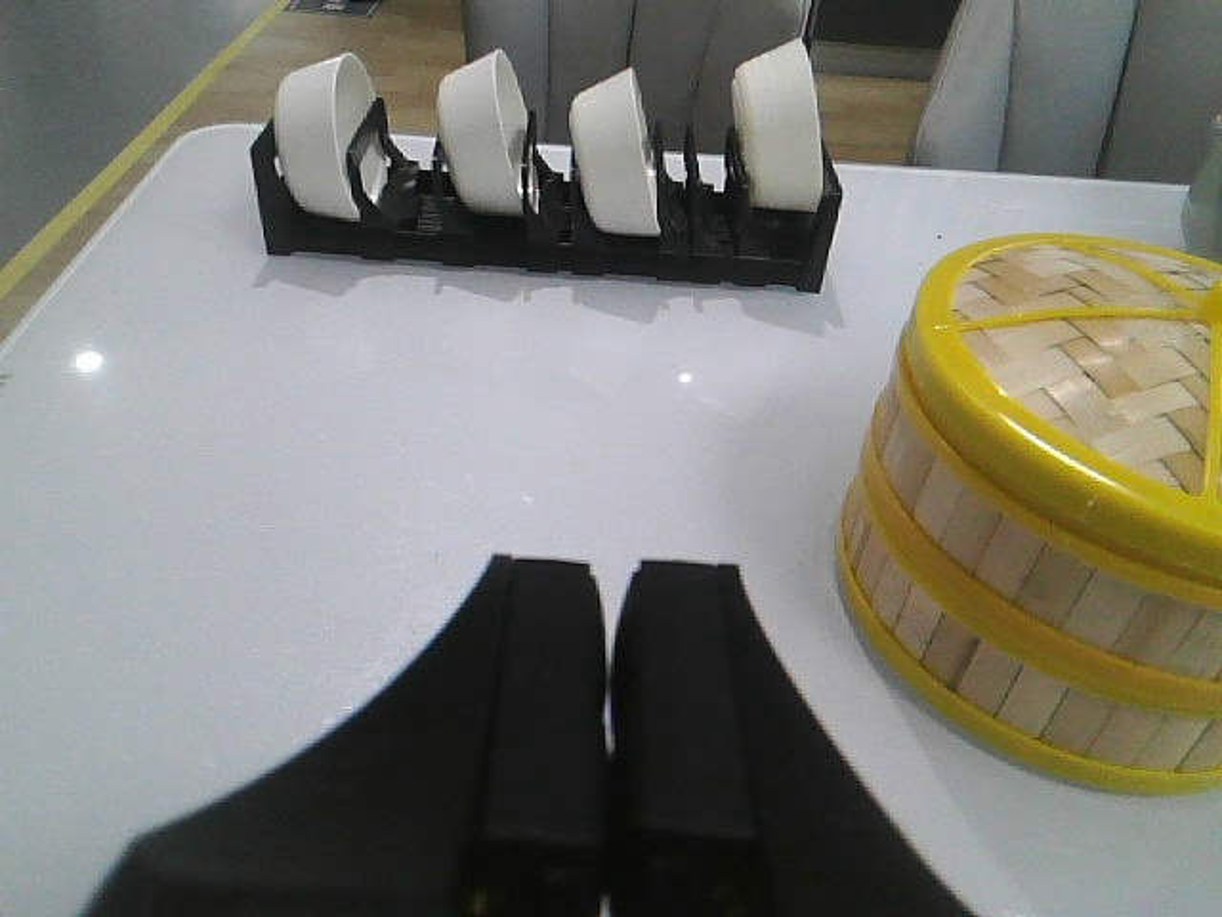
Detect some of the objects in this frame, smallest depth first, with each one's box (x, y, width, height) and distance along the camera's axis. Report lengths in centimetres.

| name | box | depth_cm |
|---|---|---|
| yellow bamboo steamer basket | [838, 235, 384, 558] | 34.1 |
| white cup | [273, 53, 115, 169] | 62.5 |
| white cup | [569, 69, 92, 168] | 62.9 |
| white cup | [731, 38, 92, 174] | 63.1 |
| white cup | [437, 50, 90, 166] | 63.5 |
| black dish rack | [250, 97, 592, 195] | 70.0 |
| gray chair | [909, 0, 313, 181] | 99.5 |

